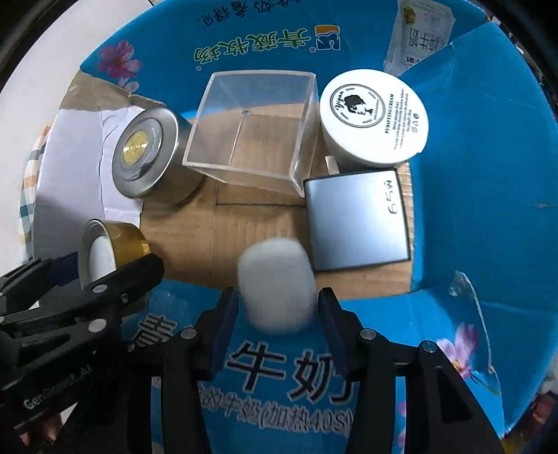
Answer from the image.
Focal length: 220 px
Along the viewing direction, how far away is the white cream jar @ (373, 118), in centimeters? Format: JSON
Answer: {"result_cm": 8.7}
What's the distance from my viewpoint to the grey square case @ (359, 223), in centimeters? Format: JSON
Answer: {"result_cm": 10.1}
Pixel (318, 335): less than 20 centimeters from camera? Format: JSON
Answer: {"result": true}
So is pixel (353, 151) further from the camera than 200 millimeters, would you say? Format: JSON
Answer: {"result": false}
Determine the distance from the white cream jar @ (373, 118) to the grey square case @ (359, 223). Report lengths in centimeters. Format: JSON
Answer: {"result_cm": 5.4}
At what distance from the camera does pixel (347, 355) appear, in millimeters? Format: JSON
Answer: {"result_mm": 66}
